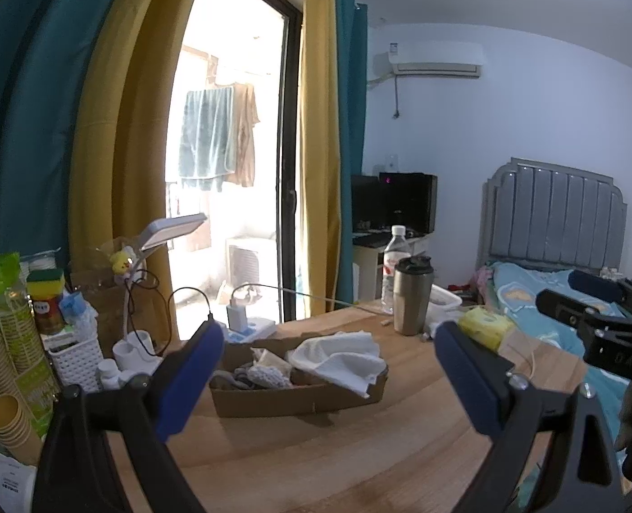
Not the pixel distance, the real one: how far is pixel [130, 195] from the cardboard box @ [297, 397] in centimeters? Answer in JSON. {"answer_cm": 54.3}
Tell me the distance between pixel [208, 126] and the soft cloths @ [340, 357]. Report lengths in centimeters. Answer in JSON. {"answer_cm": 174.3}
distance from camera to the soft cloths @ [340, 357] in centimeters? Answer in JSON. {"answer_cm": 36.7}
